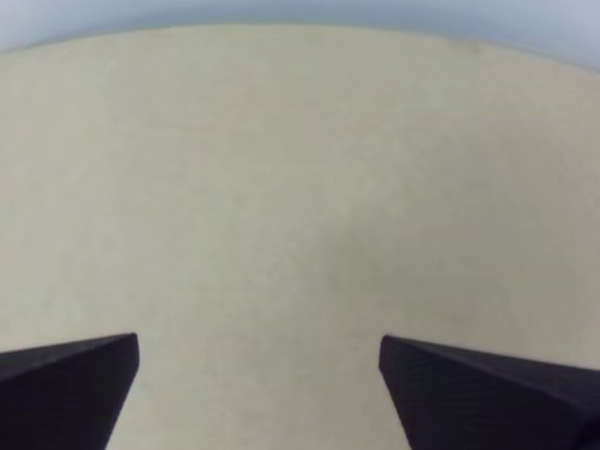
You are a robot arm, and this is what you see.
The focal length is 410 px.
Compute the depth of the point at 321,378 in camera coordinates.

24.7 centimetres

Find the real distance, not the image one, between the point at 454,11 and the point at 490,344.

36.7 centimetres

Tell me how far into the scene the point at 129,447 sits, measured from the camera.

21.5 centimetres

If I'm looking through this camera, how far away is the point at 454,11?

41.4 centimetres

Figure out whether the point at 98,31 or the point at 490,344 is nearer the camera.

The point at 490,344

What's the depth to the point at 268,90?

34.8 centimetres

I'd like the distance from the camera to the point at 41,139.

31.1 centimetres

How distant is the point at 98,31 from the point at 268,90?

21.9 centimetres

